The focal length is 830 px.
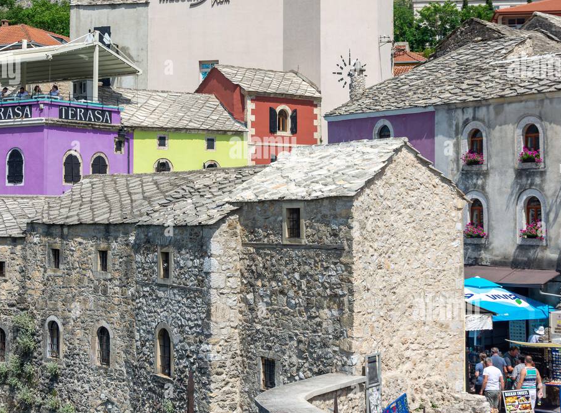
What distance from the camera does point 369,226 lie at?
61.0ft

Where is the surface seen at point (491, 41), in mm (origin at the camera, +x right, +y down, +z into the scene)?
(8433, -6606, 33230)

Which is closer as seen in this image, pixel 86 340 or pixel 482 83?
pixel 86 340

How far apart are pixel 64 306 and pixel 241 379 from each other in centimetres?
682

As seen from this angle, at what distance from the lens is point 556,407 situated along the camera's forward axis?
76.8 feet

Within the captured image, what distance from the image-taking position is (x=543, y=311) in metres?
24.9

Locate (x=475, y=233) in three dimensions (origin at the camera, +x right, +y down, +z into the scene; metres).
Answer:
(6.54, 0.90, 28.04)

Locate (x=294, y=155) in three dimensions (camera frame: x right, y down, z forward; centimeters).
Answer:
(37, -139, 2242)

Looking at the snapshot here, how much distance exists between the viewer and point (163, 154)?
3357cm

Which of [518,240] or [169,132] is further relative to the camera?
[169,132]

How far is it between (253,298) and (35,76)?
20693mm

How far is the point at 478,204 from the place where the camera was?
1109 inches

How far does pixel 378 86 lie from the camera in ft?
110

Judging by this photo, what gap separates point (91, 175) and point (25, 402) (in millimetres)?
7822

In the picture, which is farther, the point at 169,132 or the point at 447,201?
the point at 169,132

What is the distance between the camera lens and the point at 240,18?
1772 inches

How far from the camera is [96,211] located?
2414cm

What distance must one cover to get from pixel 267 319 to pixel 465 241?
10772 mm

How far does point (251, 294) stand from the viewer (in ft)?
66.9

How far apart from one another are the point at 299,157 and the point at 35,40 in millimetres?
44916

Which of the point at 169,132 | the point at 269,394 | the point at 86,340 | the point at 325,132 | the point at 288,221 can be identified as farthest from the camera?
the point at 325,132

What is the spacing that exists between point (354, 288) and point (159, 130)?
17258 mm

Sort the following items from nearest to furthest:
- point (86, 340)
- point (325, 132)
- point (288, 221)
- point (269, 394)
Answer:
1. point (269, 394)
2. point (288, 221)
3. point (86, 340)
4. point (325, 132)
